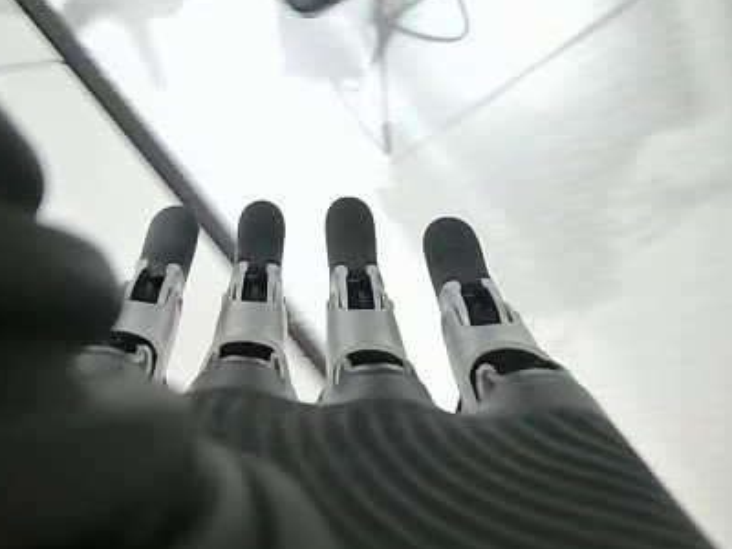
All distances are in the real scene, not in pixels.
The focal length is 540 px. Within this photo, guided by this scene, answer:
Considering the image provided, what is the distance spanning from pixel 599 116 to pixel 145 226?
42.7 cm

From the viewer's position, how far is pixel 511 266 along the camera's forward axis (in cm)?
60.6

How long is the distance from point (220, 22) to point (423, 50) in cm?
20.5

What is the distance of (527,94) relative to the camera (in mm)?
535

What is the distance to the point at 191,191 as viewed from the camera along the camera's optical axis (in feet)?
1.908

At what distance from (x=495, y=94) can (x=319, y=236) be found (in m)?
0.227

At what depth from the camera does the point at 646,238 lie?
1.914 feet

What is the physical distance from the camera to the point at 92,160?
44.6 centimetres

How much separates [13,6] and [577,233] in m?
0.594

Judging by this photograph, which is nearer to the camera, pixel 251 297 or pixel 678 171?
pixel 251 297

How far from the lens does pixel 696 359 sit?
0.630 m

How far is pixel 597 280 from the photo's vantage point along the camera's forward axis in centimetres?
60.5

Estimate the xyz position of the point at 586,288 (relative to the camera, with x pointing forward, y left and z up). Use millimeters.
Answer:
(609, -216, -11)

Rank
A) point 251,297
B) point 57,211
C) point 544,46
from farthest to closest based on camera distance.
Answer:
point 544,46 > point 57,211 > point 251,297

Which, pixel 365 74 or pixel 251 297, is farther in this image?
pixel 365 74

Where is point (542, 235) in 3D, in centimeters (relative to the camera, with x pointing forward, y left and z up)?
(59.0, -17.2, 4.1)

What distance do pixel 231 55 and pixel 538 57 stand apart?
29.3cm

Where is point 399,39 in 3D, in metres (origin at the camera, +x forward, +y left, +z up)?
(0.521, -0.032, 0.225)

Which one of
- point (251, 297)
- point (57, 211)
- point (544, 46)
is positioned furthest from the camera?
point (544, 46)

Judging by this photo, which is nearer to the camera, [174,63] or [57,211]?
[57,211]

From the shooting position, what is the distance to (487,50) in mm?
521

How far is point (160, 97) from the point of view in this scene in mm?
558

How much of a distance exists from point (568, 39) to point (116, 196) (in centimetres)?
42.6
